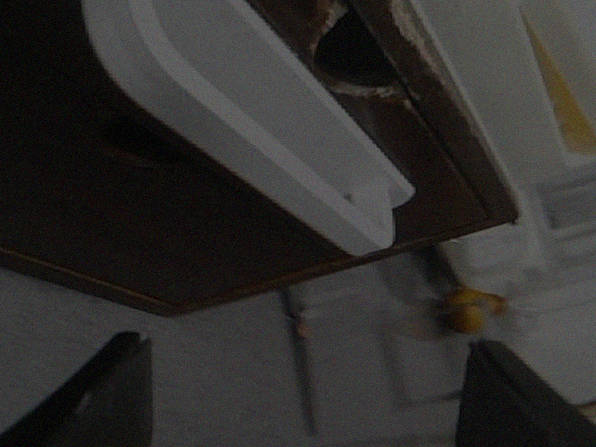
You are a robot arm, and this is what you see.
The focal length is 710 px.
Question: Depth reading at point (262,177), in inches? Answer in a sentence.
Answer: The camera is separated from point (262,177) by 8.1 in.

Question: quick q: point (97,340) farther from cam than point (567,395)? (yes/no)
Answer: no

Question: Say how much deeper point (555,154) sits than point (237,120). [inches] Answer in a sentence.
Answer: Measured from the camera, point (555,154) sits behind point (237,120) by 5.2 in.

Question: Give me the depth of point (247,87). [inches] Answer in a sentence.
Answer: In this image, the depth of point (247,87) is roughly 8.3 in.

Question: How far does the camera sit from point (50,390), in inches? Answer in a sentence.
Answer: Point (50,390) sits 12.9 in from the camera.

